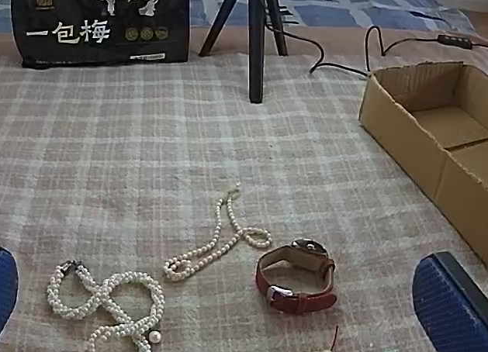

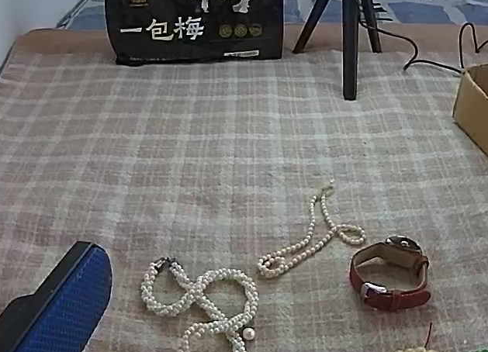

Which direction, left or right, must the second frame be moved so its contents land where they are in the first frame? Left.
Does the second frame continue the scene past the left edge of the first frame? Yes.
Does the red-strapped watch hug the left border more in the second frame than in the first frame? No.
